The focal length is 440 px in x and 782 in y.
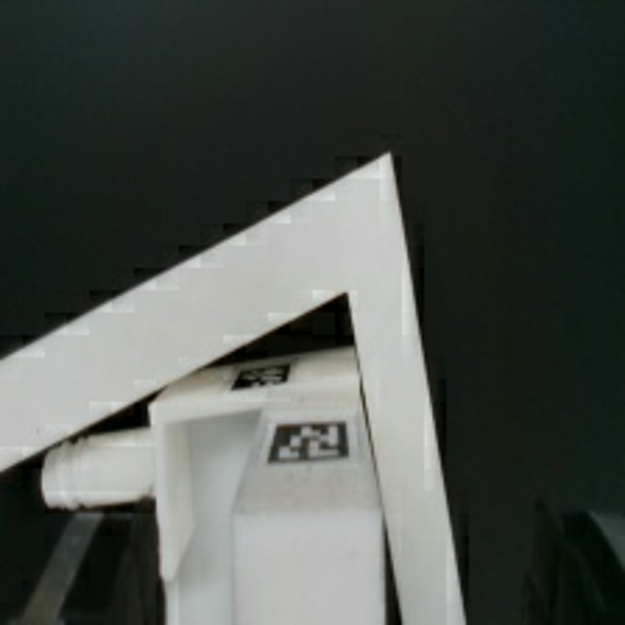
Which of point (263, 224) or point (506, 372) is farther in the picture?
point (506, 372)

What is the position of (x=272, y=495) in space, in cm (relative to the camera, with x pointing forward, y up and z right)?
(9.3, -2.2, -0.9)

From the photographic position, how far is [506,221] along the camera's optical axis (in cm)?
16.9

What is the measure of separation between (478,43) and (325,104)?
0.192ft

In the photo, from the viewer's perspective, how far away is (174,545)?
0.497 feet

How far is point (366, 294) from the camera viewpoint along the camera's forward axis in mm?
145

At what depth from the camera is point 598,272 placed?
16.9 centimetres

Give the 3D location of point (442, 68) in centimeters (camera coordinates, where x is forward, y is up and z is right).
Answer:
(16.6, 5.1, 4.7)

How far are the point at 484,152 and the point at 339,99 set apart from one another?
0.185ft

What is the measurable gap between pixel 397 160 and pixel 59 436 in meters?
0.13

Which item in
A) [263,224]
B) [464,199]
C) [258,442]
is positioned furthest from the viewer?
[464,199]

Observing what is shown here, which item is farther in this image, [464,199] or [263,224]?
[464,199]

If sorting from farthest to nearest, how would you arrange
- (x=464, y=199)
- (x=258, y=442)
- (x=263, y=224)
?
1. (x=464, y=199)
2. (x=263, y=224)
3. (x=258, y=442)

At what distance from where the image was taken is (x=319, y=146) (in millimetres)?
169

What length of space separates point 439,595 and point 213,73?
13.4 cm

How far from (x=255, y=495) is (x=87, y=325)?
86mm

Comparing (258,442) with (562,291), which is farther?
(562,291)

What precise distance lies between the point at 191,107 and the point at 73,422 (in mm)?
76

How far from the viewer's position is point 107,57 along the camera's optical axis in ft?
0.56

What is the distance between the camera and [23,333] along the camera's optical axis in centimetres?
17.7

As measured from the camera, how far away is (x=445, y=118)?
16.8cm

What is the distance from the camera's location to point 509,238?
16.9 cm

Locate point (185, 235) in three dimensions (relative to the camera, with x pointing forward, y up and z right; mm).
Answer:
(173, 16, -52)
